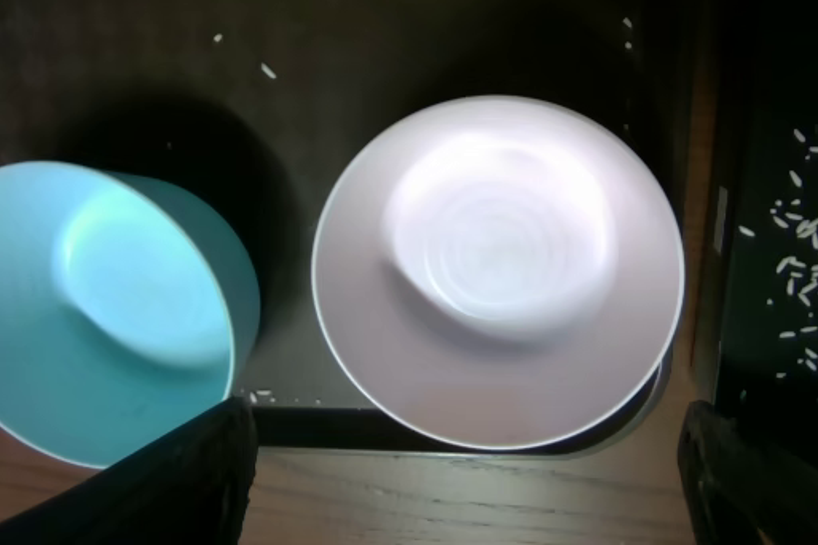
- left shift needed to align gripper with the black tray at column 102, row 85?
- yes
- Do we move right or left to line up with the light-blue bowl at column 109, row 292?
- Left.
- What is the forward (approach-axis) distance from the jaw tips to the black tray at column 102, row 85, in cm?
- That'd be 14.5 cm.
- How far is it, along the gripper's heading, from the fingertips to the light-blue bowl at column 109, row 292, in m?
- 0.130 m.
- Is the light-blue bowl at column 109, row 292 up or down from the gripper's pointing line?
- Move the gripper down.
